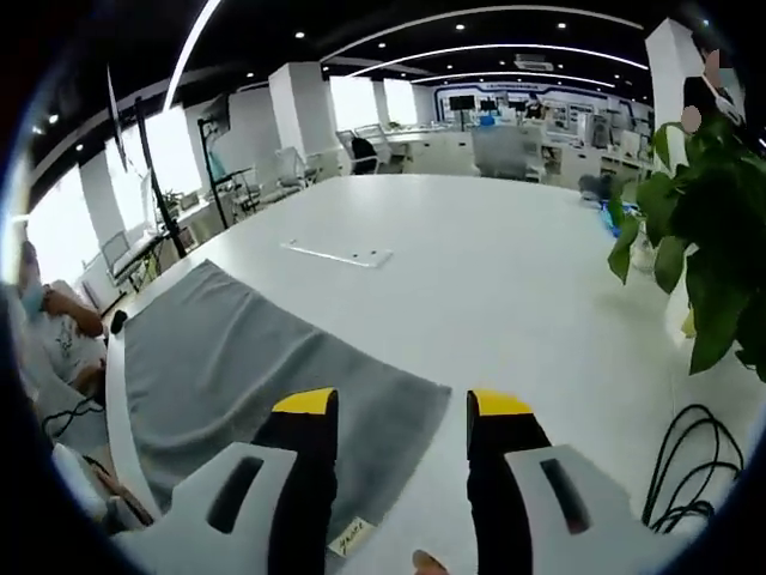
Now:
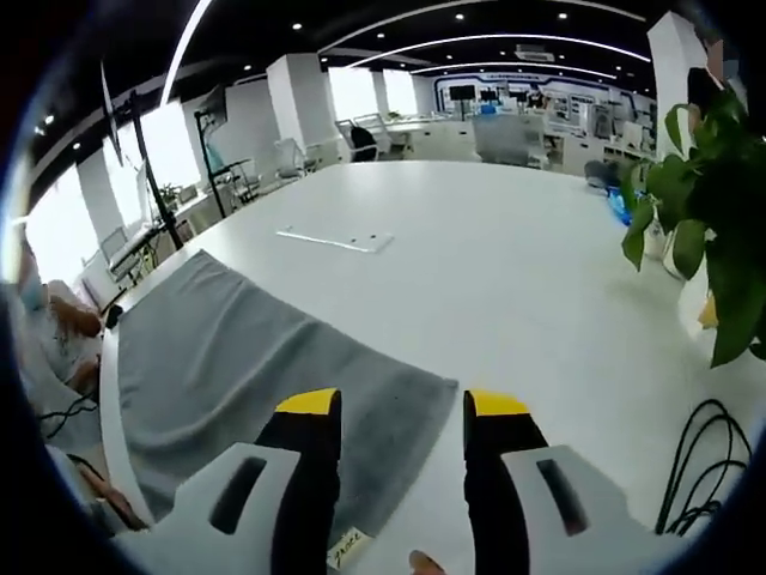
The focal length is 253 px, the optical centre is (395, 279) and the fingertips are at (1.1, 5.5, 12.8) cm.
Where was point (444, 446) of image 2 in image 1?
[442, 446]
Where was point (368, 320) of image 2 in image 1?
[369, 332]
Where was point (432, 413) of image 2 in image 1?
[428, 417]
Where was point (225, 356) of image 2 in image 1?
[236, 364]
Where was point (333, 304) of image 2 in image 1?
[336, 317]
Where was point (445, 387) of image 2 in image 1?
[440, 393]
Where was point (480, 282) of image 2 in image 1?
[474, 296]
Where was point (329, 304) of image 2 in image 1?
[333, 317]
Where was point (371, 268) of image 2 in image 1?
[372, 283]
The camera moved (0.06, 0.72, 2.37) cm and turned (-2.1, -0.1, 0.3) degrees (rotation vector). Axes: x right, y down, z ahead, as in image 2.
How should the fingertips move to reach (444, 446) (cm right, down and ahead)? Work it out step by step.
In image 1: (442, 446)
Lens distortion: too large to triangulate
Estimated depth ≈ 15.2 cm
Right of the camera ≈ 3.5 cm
Down from the camera ≈ 12.1 cm
Offset = (right, down, depth) - fingertips = (3.5, 12.1, 15.2) - (1.1, 5.5, 12.8) = (2.4, 6.6, 2.4) cm
Would closing now pinch that exact spot? no
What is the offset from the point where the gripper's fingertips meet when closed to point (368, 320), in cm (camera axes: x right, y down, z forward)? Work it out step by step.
In image 1: (369, 332)
Lens distortion: small
With the camera's turn undone = (369, 332) rotated by (2.1, 0.1, -0.3) degrees = (370, 323)
Disparity in y = 323 - 320 = 3 px, too small to triangulate
Estimated depth ≈ 26.7 cm
Right of the camera ≈ -3.0 cm
Down from the camera ≈ 4.4 cm
Offset = (right, down, depth) - fingertips = (-3.0, 4.4, 26.7) - (1.1, 5.5, 12.8) = (-4.1, -1.1, 13.9) cm
Would closing now pinch that exact spot? no
